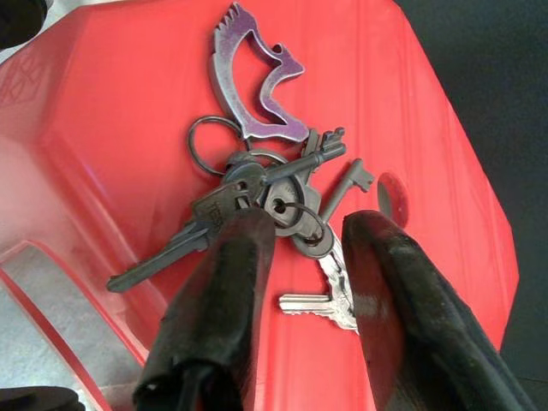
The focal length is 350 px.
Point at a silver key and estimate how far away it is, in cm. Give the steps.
Location: (217, 207)
Edges: (133, 285), (242, 186)
Size in the image = √((242 − 133)² + (285 − 186)²) = 147 px
Real size ≈ 4.4 cm
Depth = focal length × real size / size in the image = 350 × 4.4 / 147 = 10.5 cm
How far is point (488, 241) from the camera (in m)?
0.250
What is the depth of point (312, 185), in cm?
14.6
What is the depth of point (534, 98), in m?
0.429
